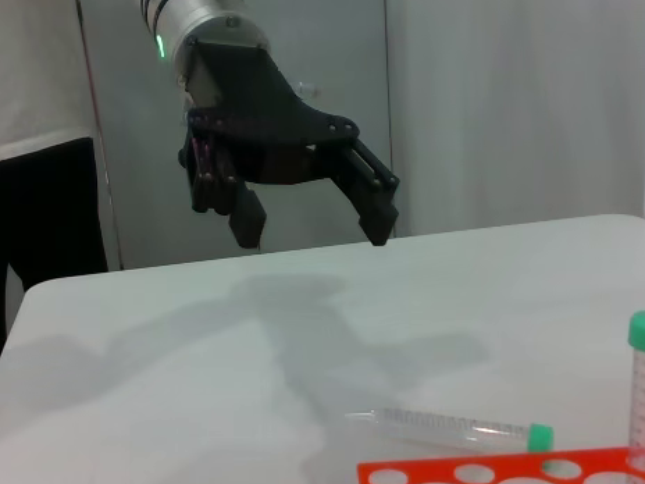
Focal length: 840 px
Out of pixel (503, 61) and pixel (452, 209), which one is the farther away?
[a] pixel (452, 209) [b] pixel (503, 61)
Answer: [a] pixel (452, 209)
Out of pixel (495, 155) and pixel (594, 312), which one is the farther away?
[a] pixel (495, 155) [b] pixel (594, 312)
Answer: [a] pixel (495, 155)
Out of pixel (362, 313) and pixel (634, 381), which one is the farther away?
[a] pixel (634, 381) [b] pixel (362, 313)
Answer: [b] pixel (362, 313)
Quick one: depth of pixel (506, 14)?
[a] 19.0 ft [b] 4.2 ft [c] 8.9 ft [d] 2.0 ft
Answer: [b] 4.2 ft
